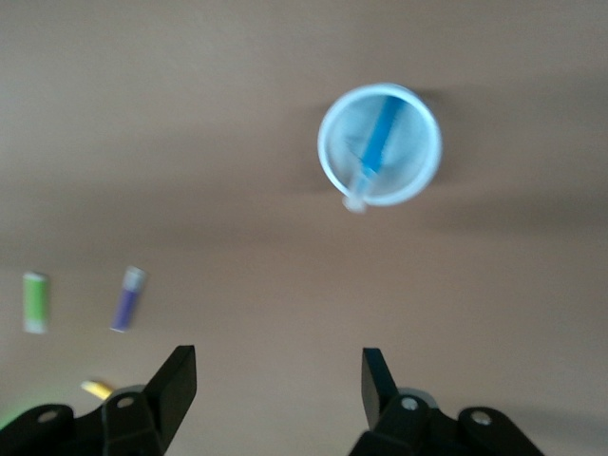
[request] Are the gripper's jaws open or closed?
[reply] Open, with nothing between them
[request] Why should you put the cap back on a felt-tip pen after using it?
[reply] The cap keeps the ink in the tip from drying out.
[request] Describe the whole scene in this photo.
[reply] A robot's wrist camera looks down at a plain beige-brown surface, with the two black gripper fingers at the bottom edge. A pale, round cup holding a bright blue stick-like item is toward the upper right. On the left lie a few small, blurry items in green, purple-blue and yellow.
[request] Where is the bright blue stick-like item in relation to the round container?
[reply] It is in the pale cup, with one end poking over the rim.
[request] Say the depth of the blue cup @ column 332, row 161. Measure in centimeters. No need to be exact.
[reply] approx. 31 cm
